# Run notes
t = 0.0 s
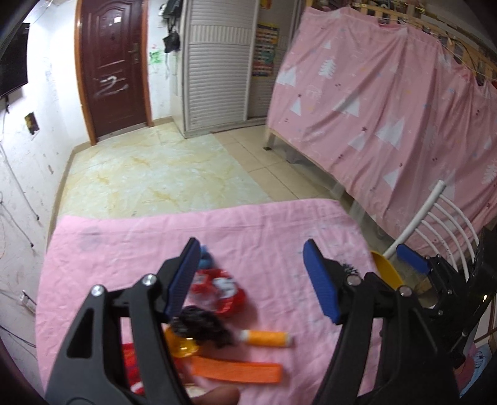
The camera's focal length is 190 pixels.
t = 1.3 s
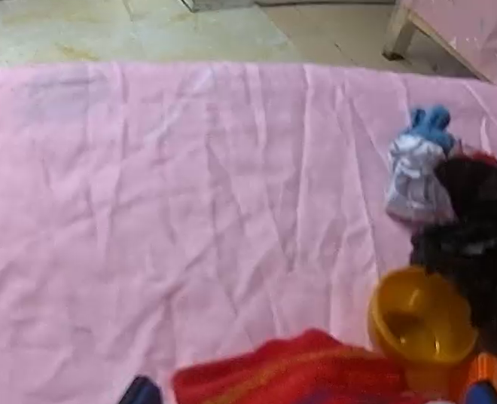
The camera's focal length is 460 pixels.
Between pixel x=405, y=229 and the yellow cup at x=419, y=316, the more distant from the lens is pixel x=405, y=229.
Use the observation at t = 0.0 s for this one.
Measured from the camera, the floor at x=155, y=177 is 147 cm away.
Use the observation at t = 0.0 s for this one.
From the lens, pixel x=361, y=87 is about 97 cm away.
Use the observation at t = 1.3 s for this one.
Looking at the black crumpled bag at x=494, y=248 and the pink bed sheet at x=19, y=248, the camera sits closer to the black crumpled bag.
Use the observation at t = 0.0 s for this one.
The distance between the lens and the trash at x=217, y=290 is 19 cm.
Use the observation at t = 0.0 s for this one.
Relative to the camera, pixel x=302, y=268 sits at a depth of 26 cm.
